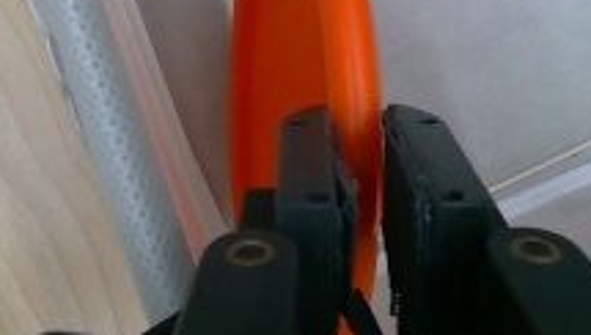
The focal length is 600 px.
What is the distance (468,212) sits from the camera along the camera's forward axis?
0.250 feet

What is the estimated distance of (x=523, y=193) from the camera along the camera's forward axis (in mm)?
284

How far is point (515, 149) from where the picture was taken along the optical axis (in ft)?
0.918

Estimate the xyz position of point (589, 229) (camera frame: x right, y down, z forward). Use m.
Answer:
(0.128, 0.027, 0.260)

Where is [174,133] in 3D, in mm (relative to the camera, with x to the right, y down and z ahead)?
(-51, -15, 256)

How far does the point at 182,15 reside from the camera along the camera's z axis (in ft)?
0.819

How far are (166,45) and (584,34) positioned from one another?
194 mm

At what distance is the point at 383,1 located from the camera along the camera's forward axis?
26.0cm

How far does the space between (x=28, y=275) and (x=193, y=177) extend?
0.262 feet

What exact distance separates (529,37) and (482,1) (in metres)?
0.029

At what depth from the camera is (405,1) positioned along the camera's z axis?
261 mm

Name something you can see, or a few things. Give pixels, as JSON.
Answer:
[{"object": "orange plate", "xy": [300, 42]}]

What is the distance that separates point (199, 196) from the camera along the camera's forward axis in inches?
10.26

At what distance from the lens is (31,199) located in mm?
253

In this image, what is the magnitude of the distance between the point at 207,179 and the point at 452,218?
19.5 cm
